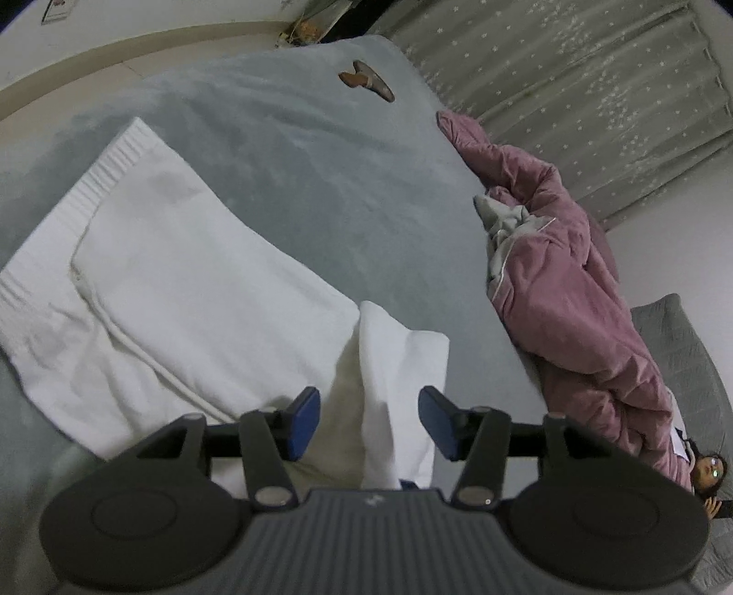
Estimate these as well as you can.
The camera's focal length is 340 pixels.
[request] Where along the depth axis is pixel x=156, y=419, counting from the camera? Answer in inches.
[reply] 4.5 inches
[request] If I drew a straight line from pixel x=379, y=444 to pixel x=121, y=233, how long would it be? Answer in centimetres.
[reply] 16.8 centimetres
